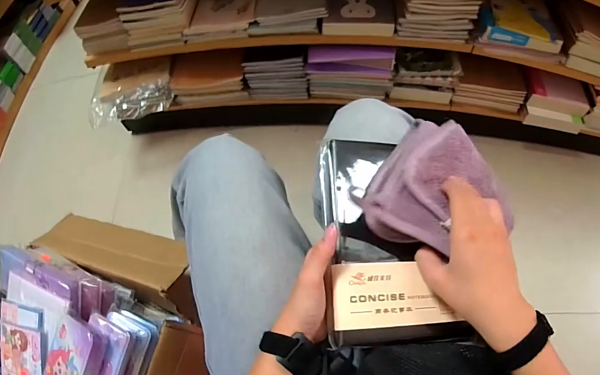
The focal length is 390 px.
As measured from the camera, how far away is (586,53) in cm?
65.8

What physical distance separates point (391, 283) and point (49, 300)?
0.546m

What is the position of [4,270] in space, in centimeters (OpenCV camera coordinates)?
(-55.1, 11.1, 55.1)

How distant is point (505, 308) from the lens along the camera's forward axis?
281mm

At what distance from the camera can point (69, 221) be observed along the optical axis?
788 mm

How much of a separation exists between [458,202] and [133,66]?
34.64 inches

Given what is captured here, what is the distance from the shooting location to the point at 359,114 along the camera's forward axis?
468mm

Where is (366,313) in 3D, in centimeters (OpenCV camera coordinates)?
(6.1, 11.7, 34.4)

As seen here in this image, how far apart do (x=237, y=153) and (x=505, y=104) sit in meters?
0.733

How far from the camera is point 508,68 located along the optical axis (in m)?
0.818

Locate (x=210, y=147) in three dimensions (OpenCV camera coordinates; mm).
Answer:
(-111, -52, 470)

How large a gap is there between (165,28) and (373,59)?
1.477 feet

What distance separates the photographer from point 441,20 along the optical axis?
0.693 m

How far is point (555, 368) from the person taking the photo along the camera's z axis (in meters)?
0.261

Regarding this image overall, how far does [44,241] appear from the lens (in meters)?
0.688

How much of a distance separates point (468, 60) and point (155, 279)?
0.816m

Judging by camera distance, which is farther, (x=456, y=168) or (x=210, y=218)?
(x=210, y=218)

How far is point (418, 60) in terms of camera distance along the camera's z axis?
0.852 meters

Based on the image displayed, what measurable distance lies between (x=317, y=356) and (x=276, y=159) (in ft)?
1.866
